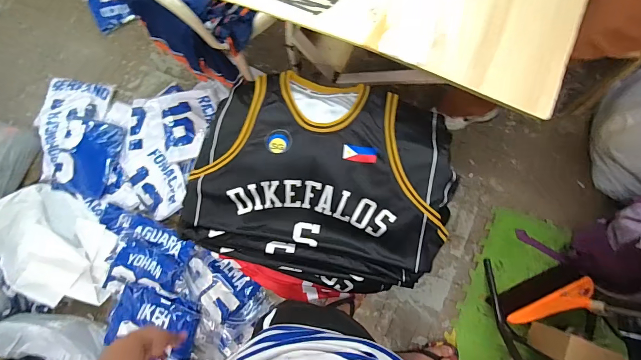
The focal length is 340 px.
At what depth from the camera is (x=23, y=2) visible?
1447 mm

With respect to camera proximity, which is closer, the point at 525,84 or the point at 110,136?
the point at 525,84

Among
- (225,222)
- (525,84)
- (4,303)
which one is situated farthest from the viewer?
(4,303)

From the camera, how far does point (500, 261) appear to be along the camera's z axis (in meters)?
1.17

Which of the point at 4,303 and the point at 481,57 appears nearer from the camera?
the point at 481,57

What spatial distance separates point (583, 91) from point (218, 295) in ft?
4.75

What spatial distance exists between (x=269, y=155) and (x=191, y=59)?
0.45 metres

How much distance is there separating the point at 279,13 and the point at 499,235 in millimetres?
1039

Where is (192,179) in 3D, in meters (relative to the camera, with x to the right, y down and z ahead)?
(-0.263, -0.001, 0.704)

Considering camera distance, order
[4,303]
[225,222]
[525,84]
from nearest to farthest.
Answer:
[525,84]
[225,222]
[4,303]

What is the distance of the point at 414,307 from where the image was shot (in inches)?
45.43

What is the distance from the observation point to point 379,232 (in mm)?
691

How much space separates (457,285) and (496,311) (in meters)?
0.13

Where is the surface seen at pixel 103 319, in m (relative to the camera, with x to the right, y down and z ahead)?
(-0.739, 0.475, 1.164)

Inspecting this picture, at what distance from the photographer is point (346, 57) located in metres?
0.96

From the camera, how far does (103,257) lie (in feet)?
3.88

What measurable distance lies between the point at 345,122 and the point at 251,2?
0.900 feet

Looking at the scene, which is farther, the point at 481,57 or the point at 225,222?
the point at 225,222

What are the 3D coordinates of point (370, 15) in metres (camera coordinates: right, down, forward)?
(0.087, -0.287, 0.597)

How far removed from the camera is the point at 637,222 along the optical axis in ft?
3.10

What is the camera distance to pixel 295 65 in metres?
0.95

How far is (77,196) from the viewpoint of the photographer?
1.23m

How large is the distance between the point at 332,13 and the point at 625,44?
0.73 metres
